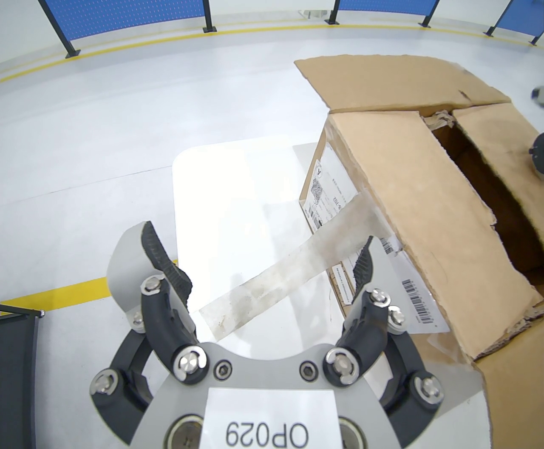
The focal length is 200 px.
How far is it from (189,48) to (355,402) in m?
2.602

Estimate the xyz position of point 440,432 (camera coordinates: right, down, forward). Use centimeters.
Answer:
(21.4, 24.7, 21.1)

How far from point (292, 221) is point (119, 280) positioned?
0.279m

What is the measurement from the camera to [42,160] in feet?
3.931

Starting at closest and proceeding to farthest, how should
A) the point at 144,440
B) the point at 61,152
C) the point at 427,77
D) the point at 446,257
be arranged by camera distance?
the point at 144,440, the point at 446,257, the point at 427,77, the point at 61,152

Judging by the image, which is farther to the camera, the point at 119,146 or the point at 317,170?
the point at 119,146

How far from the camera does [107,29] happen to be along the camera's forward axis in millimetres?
1777

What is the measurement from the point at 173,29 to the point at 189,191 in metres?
2.790

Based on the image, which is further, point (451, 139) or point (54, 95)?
point (54, 95)

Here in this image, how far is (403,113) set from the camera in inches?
8.53

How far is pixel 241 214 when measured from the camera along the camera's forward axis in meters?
0.331

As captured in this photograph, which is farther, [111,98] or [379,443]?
[111,98]

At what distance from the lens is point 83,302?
0.860m

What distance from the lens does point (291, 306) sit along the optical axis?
10.86 inches

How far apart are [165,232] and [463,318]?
1.080 meters

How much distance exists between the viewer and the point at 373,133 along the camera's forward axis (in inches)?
7.77

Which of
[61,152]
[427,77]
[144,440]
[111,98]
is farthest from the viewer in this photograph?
[111,98]

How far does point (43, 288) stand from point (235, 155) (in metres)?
1.167

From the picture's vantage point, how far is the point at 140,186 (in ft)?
3.708

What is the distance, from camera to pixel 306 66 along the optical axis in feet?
0.796

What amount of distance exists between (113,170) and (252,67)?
141.5 cm

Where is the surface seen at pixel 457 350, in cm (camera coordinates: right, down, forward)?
(12.7, 8.0, 12.2)

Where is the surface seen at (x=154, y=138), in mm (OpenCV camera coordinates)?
(-711, -587, 1294)
